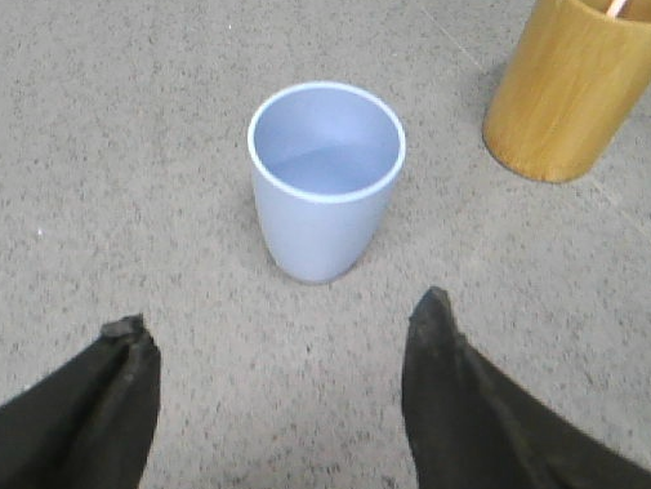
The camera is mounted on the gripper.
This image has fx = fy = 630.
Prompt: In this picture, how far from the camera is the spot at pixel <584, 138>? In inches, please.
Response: 16.0

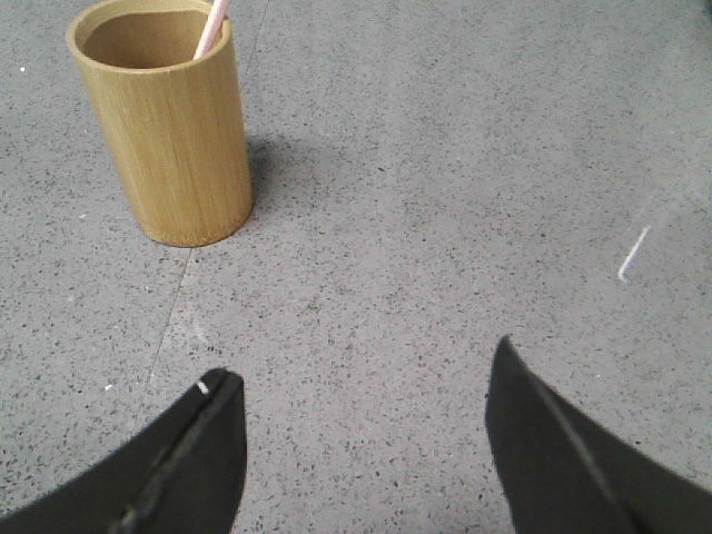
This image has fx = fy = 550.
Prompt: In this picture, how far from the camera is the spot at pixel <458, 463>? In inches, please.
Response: 11.1

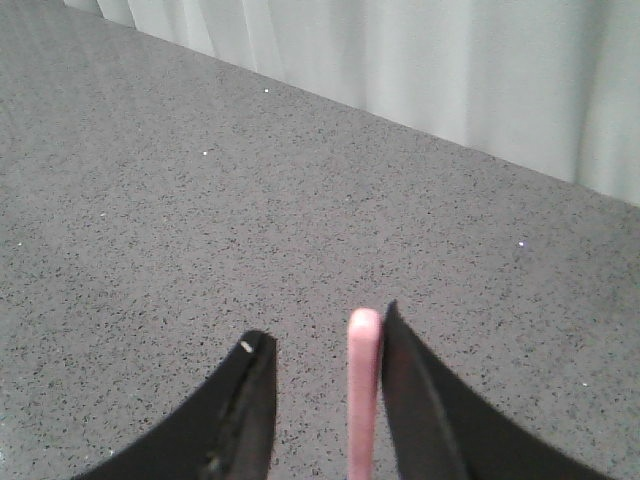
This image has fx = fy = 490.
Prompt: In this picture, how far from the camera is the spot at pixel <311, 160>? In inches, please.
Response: 21.3

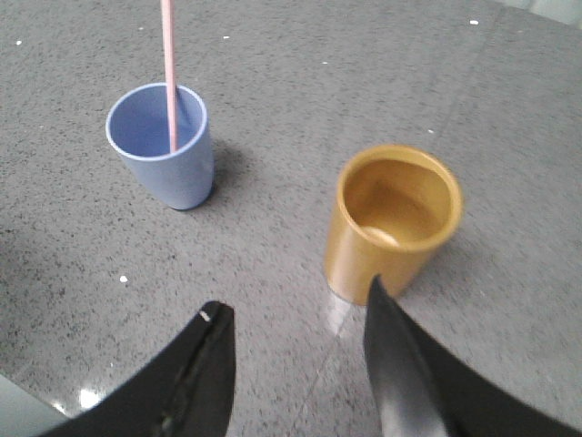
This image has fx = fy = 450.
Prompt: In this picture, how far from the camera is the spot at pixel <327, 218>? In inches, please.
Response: 17.1

